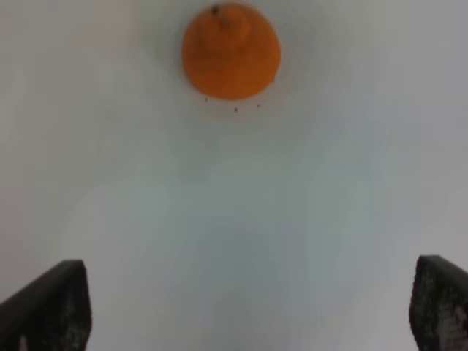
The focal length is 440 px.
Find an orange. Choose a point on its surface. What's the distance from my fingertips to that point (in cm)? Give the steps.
Where the fingertips would meet: at (244, 287), depth ≈ 12.0 cm
Orange: at (231, 51), depth ≈ 35.7 cm
Ahead = object depth - fingertip depth = 35.7 - 12.0 = 23.7 cm
Right of the fingertips ≈ -0.6 cm
Down from the fingertips ≈ -13.0 cm
Total distance = √(ahead² + right² + down²) = √(23.7² + (-0.6)² + (-13.0)²) = 27.0 cm
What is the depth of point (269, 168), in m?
0.390
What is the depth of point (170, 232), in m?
0.372
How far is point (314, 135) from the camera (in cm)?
39.9
